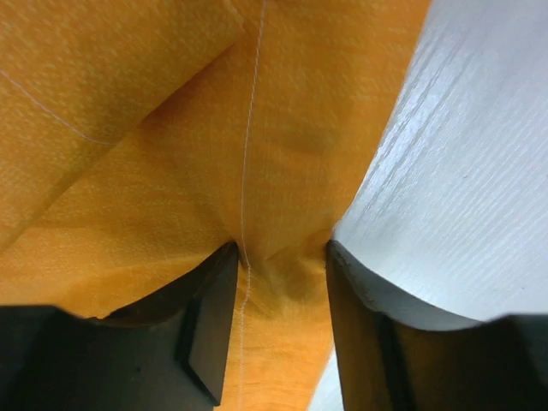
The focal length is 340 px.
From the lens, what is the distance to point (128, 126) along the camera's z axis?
0.353 ft

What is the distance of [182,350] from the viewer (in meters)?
0.07

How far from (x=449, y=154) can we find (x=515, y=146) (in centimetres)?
2.3

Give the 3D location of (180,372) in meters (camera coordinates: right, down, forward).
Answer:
(-0.020, 0.034, 0.068)

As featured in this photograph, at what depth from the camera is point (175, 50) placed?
9.5cm

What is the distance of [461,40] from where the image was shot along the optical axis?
94 millimetres

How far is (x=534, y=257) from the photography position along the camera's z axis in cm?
13.9

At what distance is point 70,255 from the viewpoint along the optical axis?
0.472 ft

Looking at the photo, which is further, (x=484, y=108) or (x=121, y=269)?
(x=121, y=269)

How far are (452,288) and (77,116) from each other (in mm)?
164

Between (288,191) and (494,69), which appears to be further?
(288,191)

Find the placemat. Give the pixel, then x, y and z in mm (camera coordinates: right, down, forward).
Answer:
(172,154), at (-38, -18, 119)

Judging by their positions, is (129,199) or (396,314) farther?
(129,199)

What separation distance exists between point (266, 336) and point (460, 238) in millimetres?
108

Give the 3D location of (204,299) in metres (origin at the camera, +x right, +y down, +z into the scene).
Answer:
(-0.019, 0.024, 0.086)

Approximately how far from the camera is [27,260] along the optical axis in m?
0.14

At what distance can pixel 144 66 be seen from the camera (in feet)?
0.32
